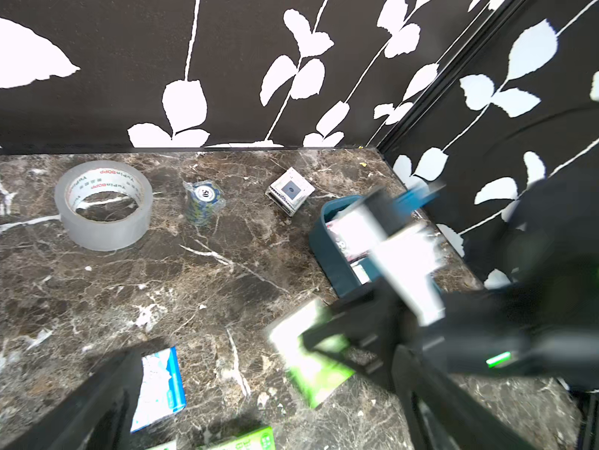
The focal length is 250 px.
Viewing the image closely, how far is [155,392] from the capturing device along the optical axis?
0.222m

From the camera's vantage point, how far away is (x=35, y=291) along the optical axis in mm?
230

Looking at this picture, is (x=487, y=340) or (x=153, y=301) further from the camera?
(x=153, y=301)

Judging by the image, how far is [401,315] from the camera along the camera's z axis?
195 millimetres

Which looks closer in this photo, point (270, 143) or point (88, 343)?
point (88, 343)

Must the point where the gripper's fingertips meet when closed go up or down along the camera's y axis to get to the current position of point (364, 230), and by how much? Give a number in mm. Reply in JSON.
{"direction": "up", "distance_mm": 44}

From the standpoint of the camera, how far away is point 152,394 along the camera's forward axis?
0.221 m

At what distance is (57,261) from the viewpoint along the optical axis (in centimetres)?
25.2

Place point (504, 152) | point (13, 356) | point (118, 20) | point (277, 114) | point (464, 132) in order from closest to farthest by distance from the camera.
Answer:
point (13, 356) → point (118, 20) → point (277, 114) → point (504, 152) → point (464, 132)

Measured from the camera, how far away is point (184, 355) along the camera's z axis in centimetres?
27.3

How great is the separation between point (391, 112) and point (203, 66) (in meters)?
0.565

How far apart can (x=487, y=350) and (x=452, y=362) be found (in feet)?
0.073

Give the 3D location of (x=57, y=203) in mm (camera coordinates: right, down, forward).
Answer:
(-261, -22, 244)

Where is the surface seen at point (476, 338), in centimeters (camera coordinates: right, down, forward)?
(11.4, 6.9, 18.0)

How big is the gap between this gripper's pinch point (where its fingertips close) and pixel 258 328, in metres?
0.254

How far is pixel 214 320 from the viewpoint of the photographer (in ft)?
1.010

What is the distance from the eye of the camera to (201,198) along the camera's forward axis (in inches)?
13.08

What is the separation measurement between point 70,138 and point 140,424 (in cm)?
37.2

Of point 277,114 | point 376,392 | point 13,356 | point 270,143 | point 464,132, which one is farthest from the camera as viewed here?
point 464,132

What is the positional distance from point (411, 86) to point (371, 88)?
15.3 centimetres

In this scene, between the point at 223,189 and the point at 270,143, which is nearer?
the point at 223,189

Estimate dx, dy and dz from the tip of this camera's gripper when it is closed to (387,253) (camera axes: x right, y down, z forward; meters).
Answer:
(0.071, -0.030, 0.089)

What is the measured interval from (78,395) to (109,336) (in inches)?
9.37

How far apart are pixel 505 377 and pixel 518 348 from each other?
0.078 ft

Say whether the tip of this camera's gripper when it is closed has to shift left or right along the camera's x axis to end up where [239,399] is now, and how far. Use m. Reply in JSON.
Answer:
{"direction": "left", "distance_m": 0.058}

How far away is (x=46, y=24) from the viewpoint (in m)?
0.236

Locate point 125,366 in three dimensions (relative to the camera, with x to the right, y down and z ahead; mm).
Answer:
(-58, 44, 78)
